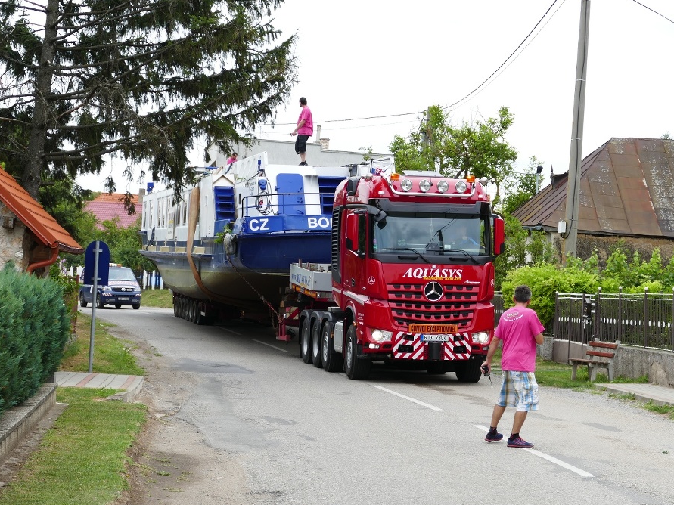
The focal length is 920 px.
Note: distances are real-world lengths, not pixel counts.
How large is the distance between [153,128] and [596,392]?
8671mm

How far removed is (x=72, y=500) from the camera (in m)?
6.35

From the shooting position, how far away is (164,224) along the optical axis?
31.3m

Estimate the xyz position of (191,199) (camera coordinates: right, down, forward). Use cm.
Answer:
(-416, -152, 2615)

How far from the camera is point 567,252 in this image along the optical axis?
2080 centimetres

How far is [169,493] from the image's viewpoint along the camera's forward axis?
288 inches

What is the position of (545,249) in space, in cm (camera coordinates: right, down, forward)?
(654, -11, 2874)

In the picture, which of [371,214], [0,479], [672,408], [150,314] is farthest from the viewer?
[150,314]

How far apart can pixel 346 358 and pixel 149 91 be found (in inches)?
236

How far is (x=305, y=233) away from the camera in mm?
20343

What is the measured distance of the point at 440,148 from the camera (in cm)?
2909

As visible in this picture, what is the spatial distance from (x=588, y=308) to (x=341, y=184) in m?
5.82

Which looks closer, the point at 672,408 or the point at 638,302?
the point at 672,408

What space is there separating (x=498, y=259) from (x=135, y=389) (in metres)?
15.9

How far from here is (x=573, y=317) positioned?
19.7 metres

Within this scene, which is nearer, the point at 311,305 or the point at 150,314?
the point at 311,305

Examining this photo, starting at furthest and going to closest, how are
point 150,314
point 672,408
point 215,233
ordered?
point 150,314, point 215,233, point 672,408

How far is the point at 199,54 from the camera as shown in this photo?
51.9ft

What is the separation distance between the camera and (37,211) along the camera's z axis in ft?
49.8

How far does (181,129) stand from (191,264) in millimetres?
10597

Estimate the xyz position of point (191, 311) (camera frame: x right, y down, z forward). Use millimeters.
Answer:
(-4988, 2003, 31329)

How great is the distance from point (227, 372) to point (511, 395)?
8.18 meters
